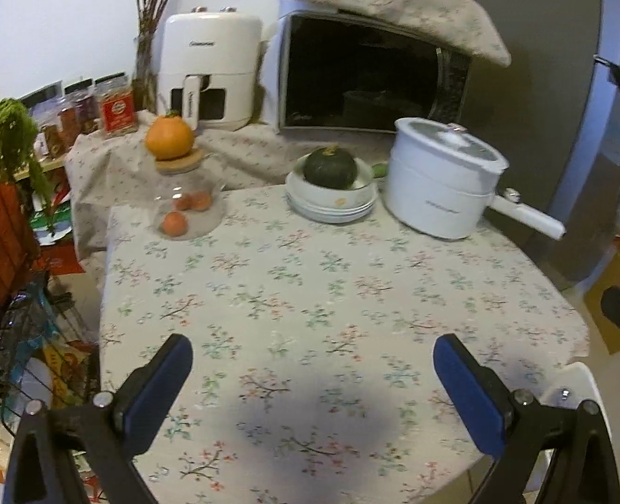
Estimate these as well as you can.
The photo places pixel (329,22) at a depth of 41 cm.
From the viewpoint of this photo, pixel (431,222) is 49 cm away.
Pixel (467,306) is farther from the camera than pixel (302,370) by 9 cm.
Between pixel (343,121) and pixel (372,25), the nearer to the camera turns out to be pixel (372,25).
